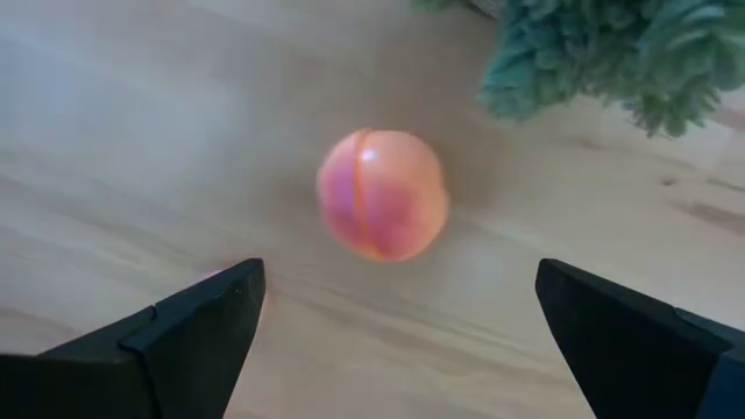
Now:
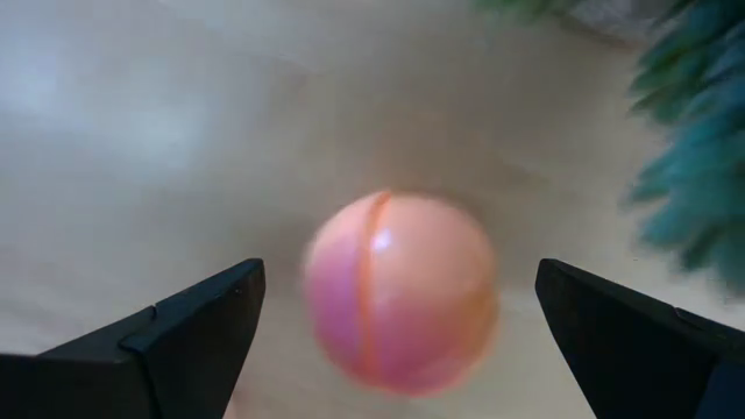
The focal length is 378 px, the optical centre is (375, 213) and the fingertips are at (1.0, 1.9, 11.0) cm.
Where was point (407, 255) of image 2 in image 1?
[385, 163]
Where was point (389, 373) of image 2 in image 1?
[375, 234]
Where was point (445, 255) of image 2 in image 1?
[410, 161]
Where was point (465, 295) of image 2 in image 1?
[424, 185]
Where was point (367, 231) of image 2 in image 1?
[357, 148]
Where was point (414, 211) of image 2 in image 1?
[389, 138]
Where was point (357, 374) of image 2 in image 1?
[356, 241]
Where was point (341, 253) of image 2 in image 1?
[342, 163]
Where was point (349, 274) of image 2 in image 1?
[348, 175]
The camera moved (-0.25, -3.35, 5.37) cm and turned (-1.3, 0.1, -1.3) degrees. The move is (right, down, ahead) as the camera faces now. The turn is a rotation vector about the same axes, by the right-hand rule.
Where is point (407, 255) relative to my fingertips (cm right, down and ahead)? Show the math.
Match in image 1: (385, 163)
Lens distortion: small
With the camera's turn undone = (385, 163) rotated by (1.3, -0.1, 1.3) degrees = (386, 154)
Disparity in y = 154 - 255 = -101 px
Pixels from centre = 154 - 213 = -59 px
Depth = (focal length · move down - pixels from centre · move ahead) / disparity = (378 · (-3.35) - (-59) · 5.37) / (-101) = (-1266.3 - (-316.83)) / (-101) = -949.47 / (-101) = 9.4 cm
Right of the camera = (x - centre x) · depth / focal length = (407 - 375) · 9.4 / 378 = 0.8 cm
Down from the camera = (y - centre y) · depth / focal length = (255 - 213) · 9.4 / 378 = 1.0 cm
From the fingertips = (right, down, depth) - fingertips = (0.8, 1.0, 9.4) - (1.0, 1.9, 11.0) = (-0.2, -0.9, -1.6) cm
Would the fingertips close on that exact spot? maybe
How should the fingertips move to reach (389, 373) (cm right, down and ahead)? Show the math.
Match in image 1: (375, 234)
Lens distortion: small
With the camera's turn undone = (375, 234) rotated by (1.3, -0.1, 1.3) degrees = (374, 225)
Disparity in y = 225 - 373 = -148 px
Pixels from centre = 225 - 213 = 12 px
Depth = (focal length · move down - pixels from centre · move ahead) / disparity = (378 · (-3.35) - 12 · 5.37) / (-148) = (-1266.3 - 64.44) / (-148) = -1330.74 / (-148) = 9.0 cm
Right of the camera = (x - centre x) · depth / focal length = (389 - 375) · 9.0 / 378 = 0.3 cm
Down from the camera = (y - centre y) · depth / focal length = (373 - 213) · 9.0 / 378 = 3.8 cm
From the fingertips = (right, down, depth) - fingertips = (0.3, 3.8, 9.0) - (1.0, 1.9, 11.0) = (-0.7, 1.9, -2.0) cm
Would the fingertips close on that exact spot? maybe
